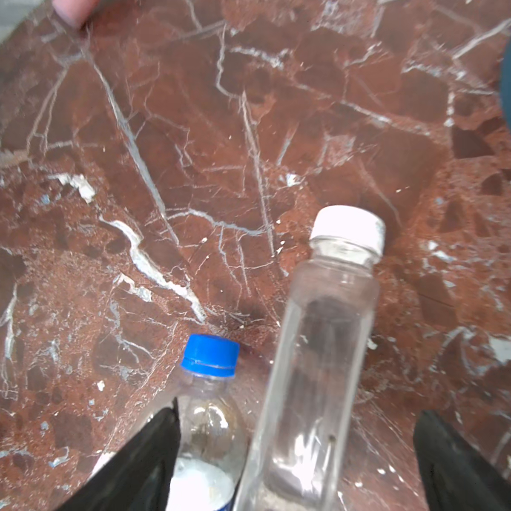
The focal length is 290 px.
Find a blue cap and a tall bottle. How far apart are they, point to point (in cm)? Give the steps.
Blue cap: at (211, 354), depth ≈ 15.5 cm
Tall bottle: at (302, 428), depth ≈ 11.7 cm
Offset in the image plane ≈ 5.0 cm
Depth offset = 15.5 - 11.7 = 3.8 cm
Distance = √(offset in the image plane² + depth offset²) = √(5.0² + 3.8²) = 6.3 cm
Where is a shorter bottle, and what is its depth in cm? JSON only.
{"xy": [194, 481], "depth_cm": 13.9}
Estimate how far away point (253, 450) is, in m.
0.12
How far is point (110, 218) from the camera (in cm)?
23.7
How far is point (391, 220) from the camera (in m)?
0.20
